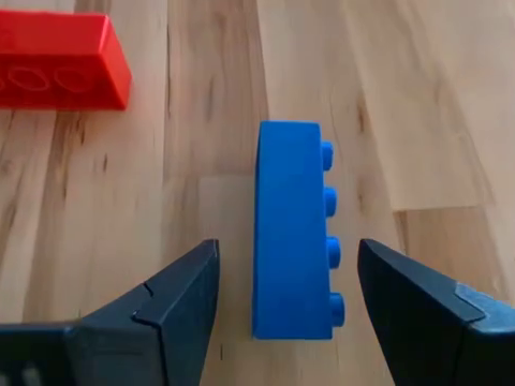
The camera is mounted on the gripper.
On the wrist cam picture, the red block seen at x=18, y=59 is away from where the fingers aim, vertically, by 0.06 m up.
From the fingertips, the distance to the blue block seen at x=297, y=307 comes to 0.02 m.
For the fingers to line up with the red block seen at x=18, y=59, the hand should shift 0.09 m left.
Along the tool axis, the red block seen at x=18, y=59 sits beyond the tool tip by 0.03 m.
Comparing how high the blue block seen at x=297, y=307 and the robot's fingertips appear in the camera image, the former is lower.
